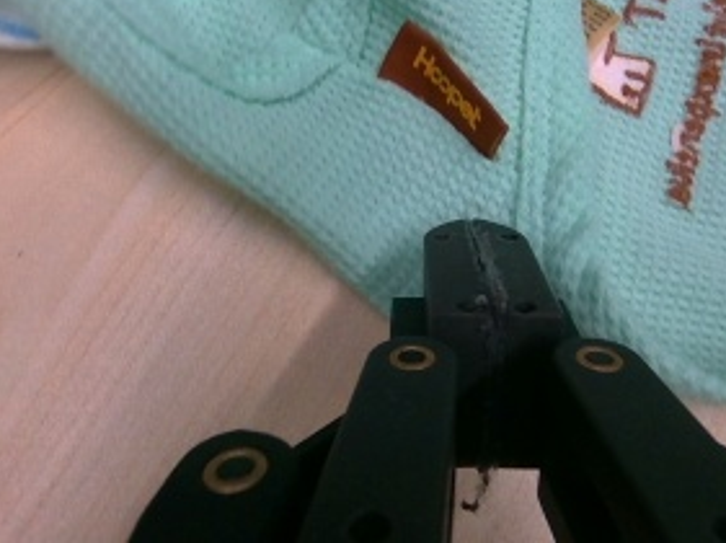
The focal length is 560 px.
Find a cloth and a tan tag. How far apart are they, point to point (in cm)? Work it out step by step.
Cloth: at (724, 174), depth ≈ 12.9 cm
Tan tag: at (419, 68), depth ≈ 10.3 cm
Gap in the image plane ≈ 7.2 cm
Depth gap = 12.9 - 10.3 = 2.6 cm
Straight-line distance = √(gap in the image plane² + depth gap²) = √(7.2² + 2.6²) = 7.7 cm
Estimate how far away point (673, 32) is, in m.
0.14
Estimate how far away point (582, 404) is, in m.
0.06
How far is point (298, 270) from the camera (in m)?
0.11
